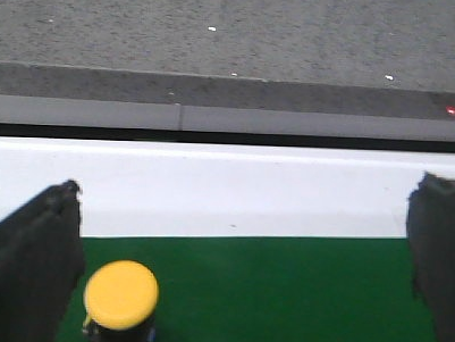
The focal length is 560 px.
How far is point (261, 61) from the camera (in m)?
0.553
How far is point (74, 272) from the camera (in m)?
0.104
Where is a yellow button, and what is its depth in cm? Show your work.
Pixel: (121, 291)
Edges: (95, 321), (147, 268)
Size in the image = sqrt((147 - 95)^2 + (321 - 268)^2) = 74 px
Real size: about 3.6 cm
Depth = focal length * real size / size in the image = 560 * 3.6 / 74 = 27.2 cm
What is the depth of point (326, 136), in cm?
60.8
